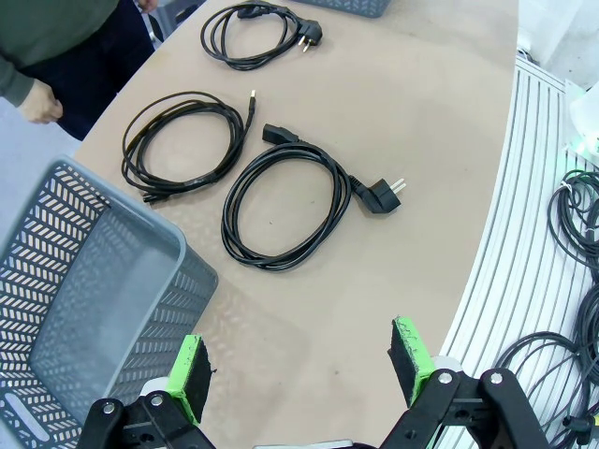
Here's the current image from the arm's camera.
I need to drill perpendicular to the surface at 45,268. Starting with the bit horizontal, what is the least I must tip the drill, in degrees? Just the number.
2
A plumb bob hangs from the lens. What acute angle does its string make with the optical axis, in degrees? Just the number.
18
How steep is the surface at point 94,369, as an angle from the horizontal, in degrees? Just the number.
2
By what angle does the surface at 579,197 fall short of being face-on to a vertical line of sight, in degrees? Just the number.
13
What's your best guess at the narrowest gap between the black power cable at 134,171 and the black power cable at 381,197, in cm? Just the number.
1.6
